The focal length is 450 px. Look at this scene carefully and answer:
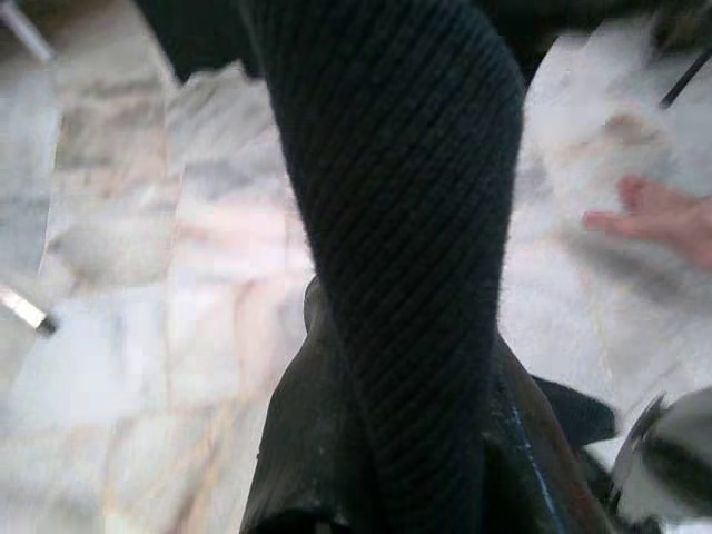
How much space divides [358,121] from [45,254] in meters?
1.218

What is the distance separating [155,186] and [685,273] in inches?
46.20

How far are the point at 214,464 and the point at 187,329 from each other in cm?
27.1

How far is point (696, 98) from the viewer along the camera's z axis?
3.371 feet

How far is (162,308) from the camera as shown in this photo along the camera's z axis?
3.103 ft

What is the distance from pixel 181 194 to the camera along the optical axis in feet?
3.530

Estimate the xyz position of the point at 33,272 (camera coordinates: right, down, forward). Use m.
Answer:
(-0.740, 0.003, 1.018)

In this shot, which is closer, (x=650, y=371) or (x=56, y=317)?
(x=650, y=371)

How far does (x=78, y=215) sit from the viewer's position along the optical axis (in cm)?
108.0

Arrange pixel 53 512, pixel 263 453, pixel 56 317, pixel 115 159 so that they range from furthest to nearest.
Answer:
pixel 115 159, pixel 56 317, pixel 53 512, pixel 263 453

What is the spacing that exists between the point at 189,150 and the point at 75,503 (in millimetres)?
800

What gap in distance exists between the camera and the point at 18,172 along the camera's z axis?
3.825ft

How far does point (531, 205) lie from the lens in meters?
0.960

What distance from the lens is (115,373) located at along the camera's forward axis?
894 mm

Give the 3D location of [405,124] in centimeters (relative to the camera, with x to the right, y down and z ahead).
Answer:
(0.7, -2.0, 6.1)

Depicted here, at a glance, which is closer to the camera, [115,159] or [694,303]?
[694,303]

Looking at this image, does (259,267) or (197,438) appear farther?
(259,267)

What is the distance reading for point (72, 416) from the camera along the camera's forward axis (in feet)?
2.836

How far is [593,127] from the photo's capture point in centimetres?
102.6

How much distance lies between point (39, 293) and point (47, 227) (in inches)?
7.04

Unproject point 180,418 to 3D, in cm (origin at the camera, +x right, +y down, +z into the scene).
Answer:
(-33.2, 27.9, 84.2)

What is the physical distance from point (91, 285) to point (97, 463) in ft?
1.242

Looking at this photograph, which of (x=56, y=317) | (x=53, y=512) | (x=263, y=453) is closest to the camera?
(x=263, y=453)
